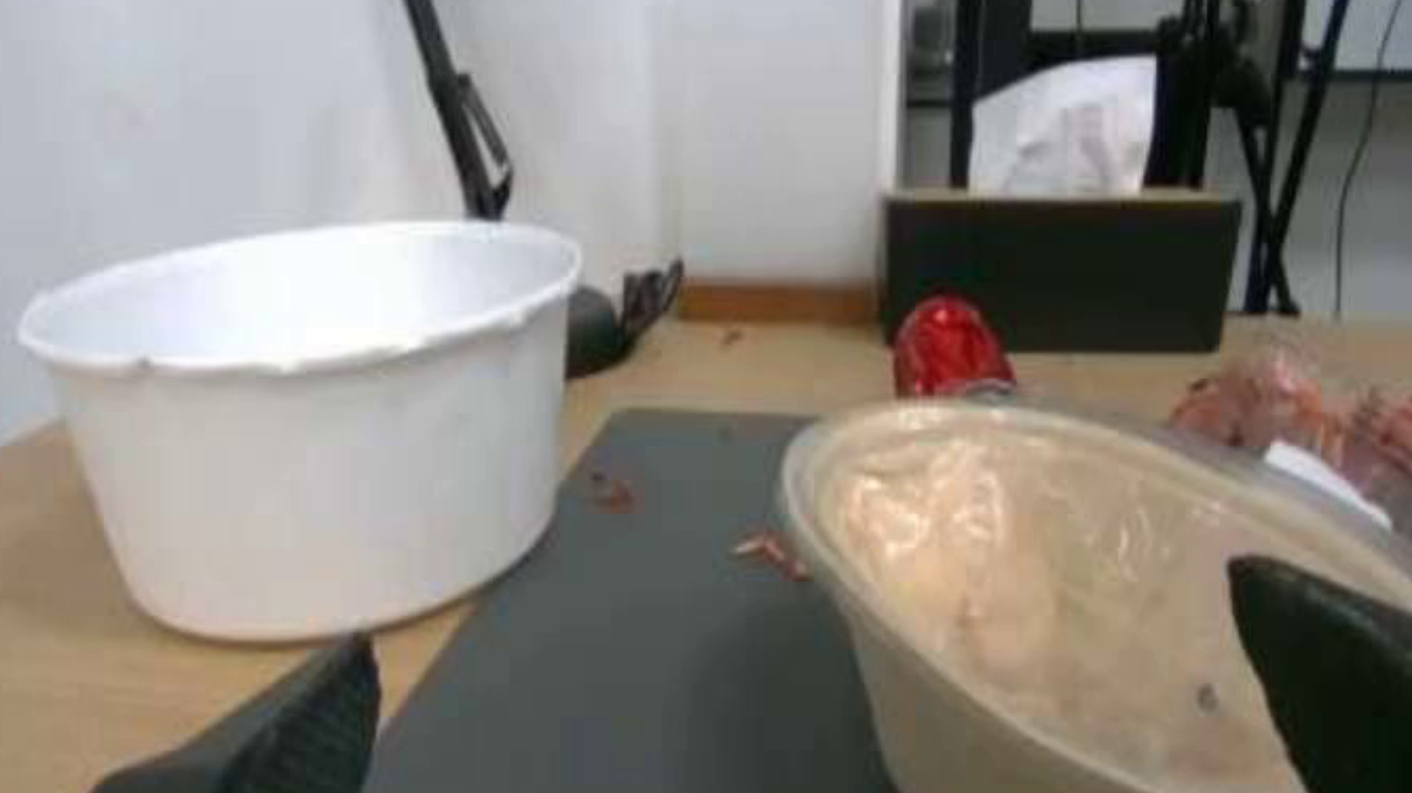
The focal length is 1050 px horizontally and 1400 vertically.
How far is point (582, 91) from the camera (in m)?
0.804
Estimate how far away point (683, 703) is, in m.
0.359
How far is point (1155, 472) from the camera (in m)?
0.333
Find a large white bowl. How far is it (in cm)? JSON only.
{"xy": [313, 411], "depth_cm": 35.5}
